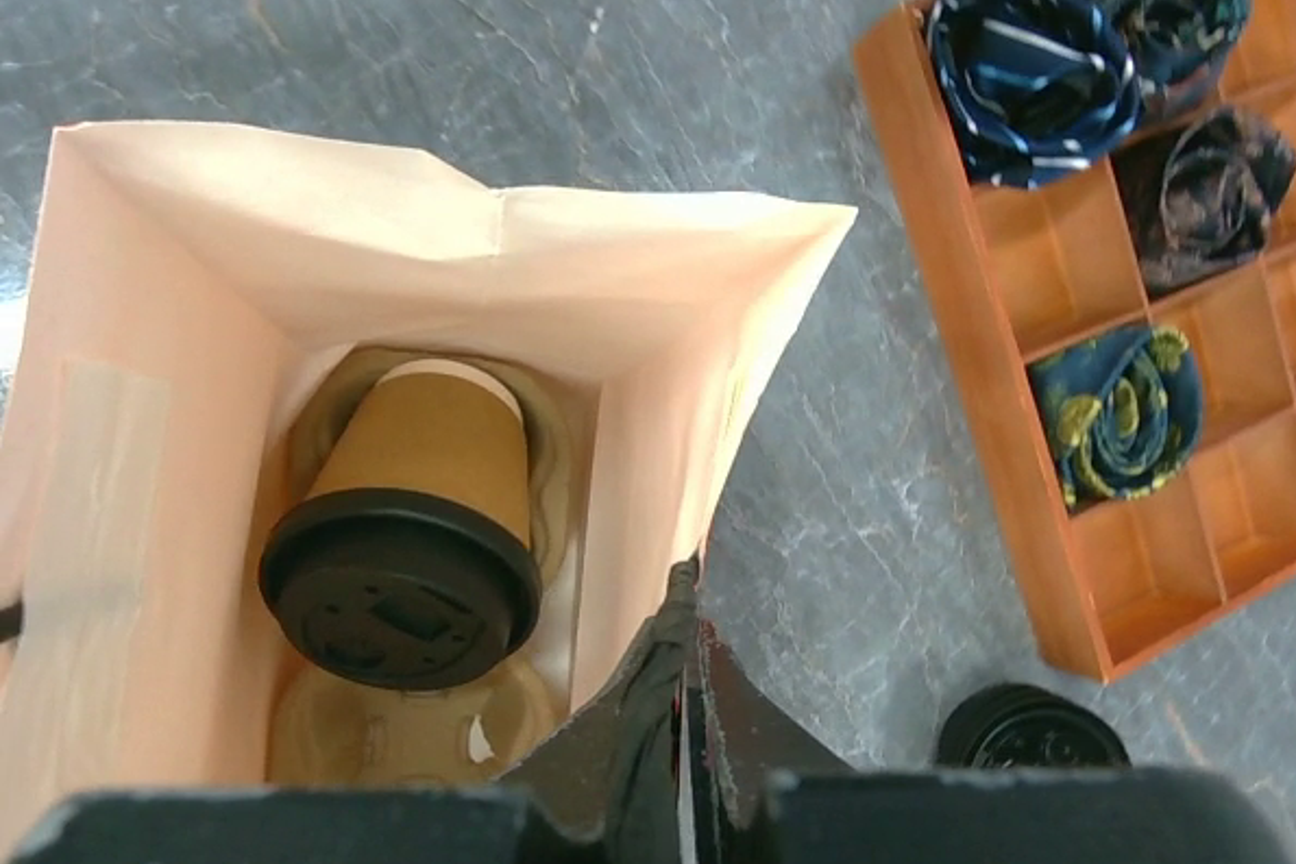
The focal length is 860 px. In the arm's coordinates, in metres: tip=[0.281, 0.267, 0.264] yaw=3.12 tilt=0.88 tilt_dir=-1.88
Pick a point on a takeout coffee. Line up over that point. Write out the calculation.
Takeout coffee: at (404, 575)
Going straight down, the gripper lands at: (503, 546)
Gap right in the image ≈ -0.045 m
Gap up in the image ≈ 0.003 m
Image right, in the arm's axes = (cos(yaw), sin(yaw)) = (cos(3.12), sin(3.12)) = (-1.000, 0.022)
Image up, in the arm's axes = (-sin(yaw), cos(yaw)) = (-0.022, -1.000)
Move = gap right × image right + gap up × image up = -0.045 × (-1.000, 0.022) + 0.003 × (-0.022, -1.000) = (0.045, -0.004) m
Target = tip + move = (0.281, 0.267) + (0.045, -0.004) = (0.326, 0.263) m
Distance to move = √(0.045² + (-0.004)²) = 0.045 m
Lined up before the move (within 0.02 m)? 0.045 ≥ 0.02, so no
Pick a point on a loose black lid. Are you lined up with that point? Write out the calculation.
Loose black lid: at (1031, 734)
Going straight down, the gripper lands at: (503, 546)
Gap right in the image ≈ 0.261 m
Gap up in the image ≈ -0.101 m
Image right, in the arm's axes = (cos(yaw), sin(yaw)) = (cos(3.12), sin(3.12)) = (-1.000, 0.022)
Image up, in the arm's axes = (-sin(yaw), cos(yaw)) = (-0.022, -1.000)
Move = gap right × image right + gap up × image up = 0.261 × (-1.000, 0.022) + (-0.101) × (-0.022, -1.000) = (-0.259, 0.107) m
Target = tip + move = (0.281, 0.267) + (-0.259, 0.107) = (0.022, 0.374) m
Distance to move = √((-0.259)² + 0.107²) = 0.280 m
Lined up (within 0.02 m)? 0.280 ≥ 0.02, so no
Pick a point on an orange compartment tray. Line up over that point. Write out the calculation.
Orange compartment tray: at (1090, 318)
Going straight down, the gripper lands at: (503, 546)
Gap right in the image ≈ 0.310 m
Gap up in the image ≈ 0.117 m
Image right, in the arm's axes = (cos(yaw), sin(yaw)) = (cos(3.12), sin(3.12)) = (-1.000, 0.022)
Image up, in the arm's axes = (-sin(yaw), cos(yaw)) = (-0.022, -1.000)
Move = gap right × image right + gap up × image up = 0.310 × (-1.000, 0.022) + 0.117 × (-0.022, -1.000) = (-0.313, -0.110) m
Target = tip + move = (0.281, 0.267) + (-0.313, -0.110) = (-0.032, 0.157) m
Distance to move = √((-0.313)² + (-0.110)²) = 0.332 m
Lined up before the move (within 0.02 m)? 0.332 ≥ 0.02, so no
